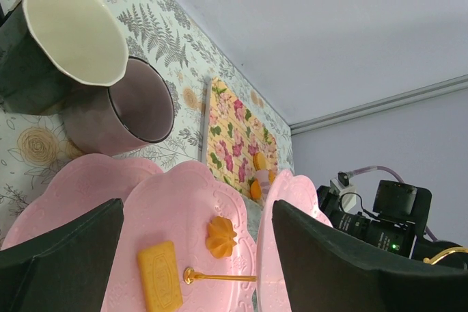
Q: If this photo were rotated 360 degrees, which side would the yellow biscuit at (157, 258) be on, left or right?
A: Left
Q: Hit the yellow biscuit sideways toward the farthest side edge of the frame. Which way is that, left or right?
A: Right
